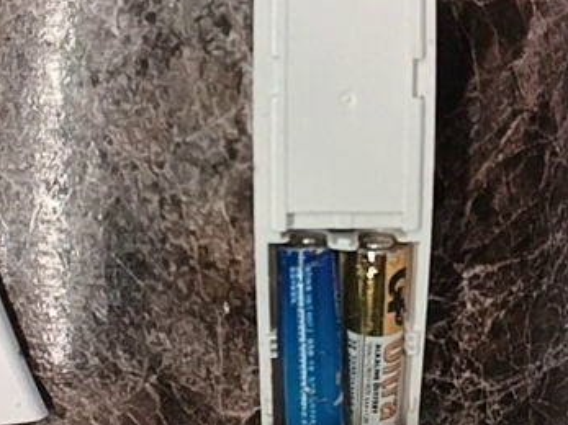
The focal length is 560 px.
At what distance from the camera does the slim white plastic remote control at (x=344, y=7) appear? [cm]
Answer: 7.9 centimeters or so.
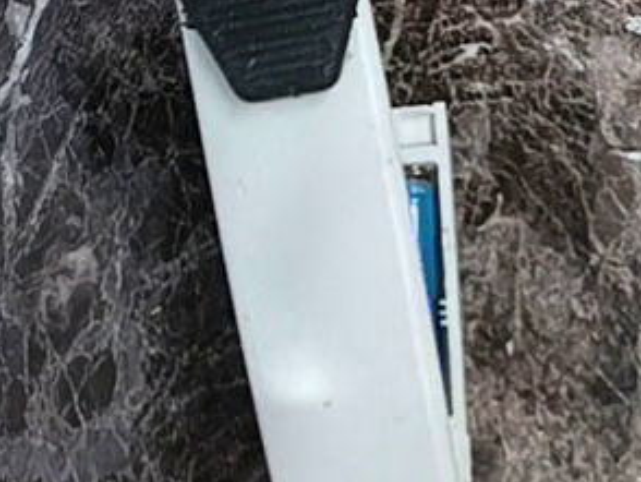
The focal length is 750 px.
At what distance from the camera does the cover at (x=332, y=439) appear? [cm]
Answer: 10.6 centimeters or so.
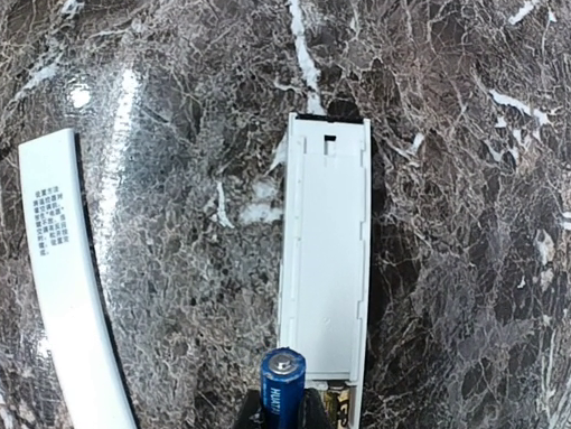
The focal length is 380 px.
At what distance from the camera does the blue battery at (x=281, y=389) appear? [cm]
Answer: 7.8 centimeters or so.
